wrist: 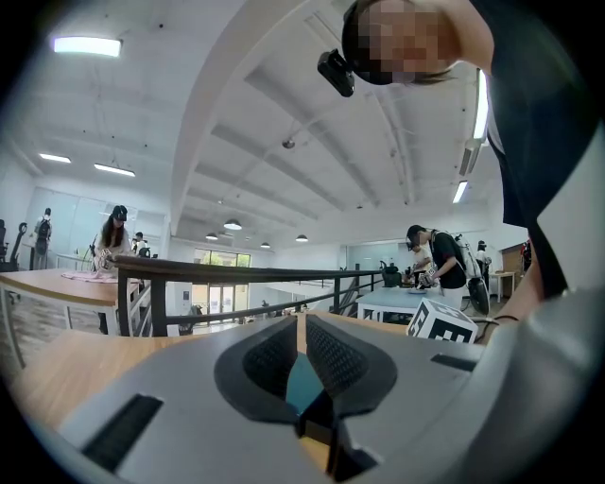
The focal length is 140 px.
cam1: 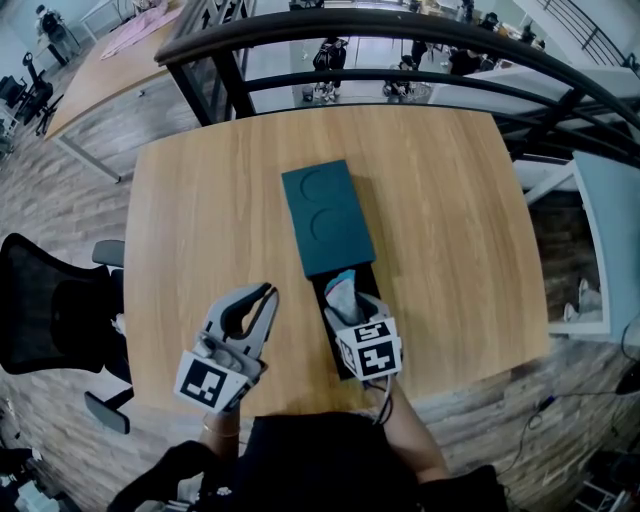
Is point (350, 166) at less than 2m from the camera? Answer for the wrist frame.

No.

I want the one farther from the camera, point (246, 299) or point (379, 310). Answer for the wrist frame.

Point (246, 299).

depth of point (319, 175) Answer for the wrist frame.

4.19m.

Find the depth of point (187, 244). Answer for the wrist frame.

6.22m.

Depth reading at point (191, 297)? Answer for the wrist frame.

6.19m.

